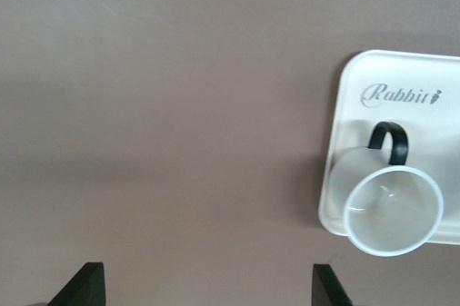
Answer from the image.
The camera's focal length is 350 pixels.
(1) If the left and right halves of the photo were swapped, would the cup end up in the right half?
Solution: no
(2) Once the picture is rotated 180 degrees, which would have the smaller top-origin y pixel value, the handle or the cup?
Solution: the cup
